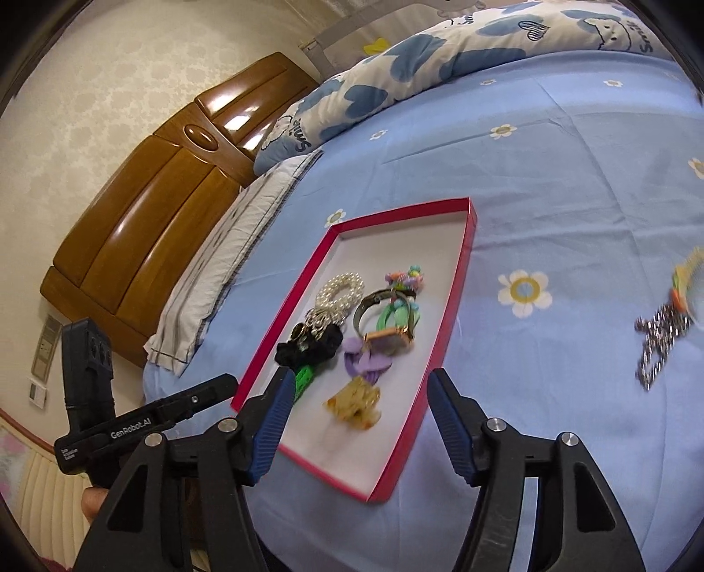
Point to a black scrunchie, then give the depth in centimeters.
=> x=308, y=348, 25.2 centimeters
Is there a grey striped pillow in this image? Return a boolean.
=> true
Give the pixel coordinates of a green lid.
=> not in the image
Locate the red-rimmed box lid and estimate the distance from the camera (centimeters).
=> x=458, y=282, 21.5 centimeters
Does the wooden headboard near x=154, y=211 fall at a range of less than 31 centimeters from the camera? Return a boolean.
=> false
